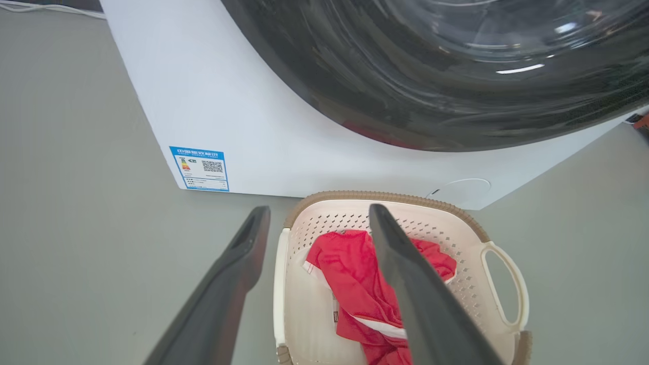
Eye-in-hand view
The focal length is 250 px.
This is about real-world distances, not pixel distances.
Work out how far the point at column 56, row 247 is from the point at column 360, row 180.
Straight line: 47.5 centimeters.
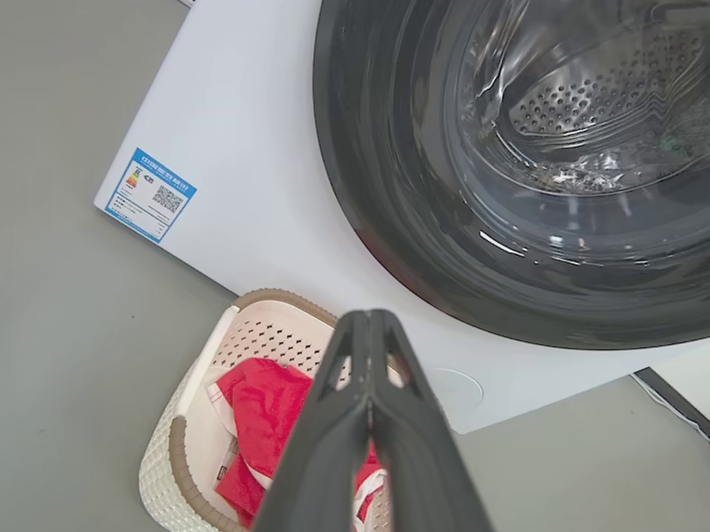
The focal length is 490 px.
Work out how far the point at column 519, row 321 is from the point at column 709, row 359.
Straight line: 95.4 centimeters.
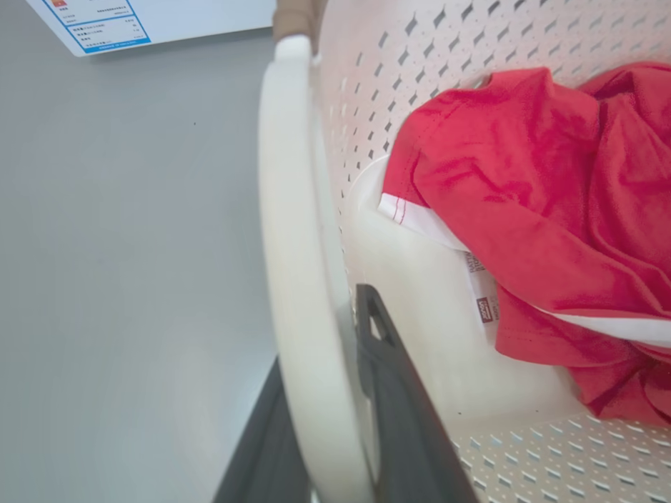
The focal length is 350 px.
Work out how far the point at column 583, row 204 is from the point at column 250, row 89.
Straight line: 21.1 centimeters.
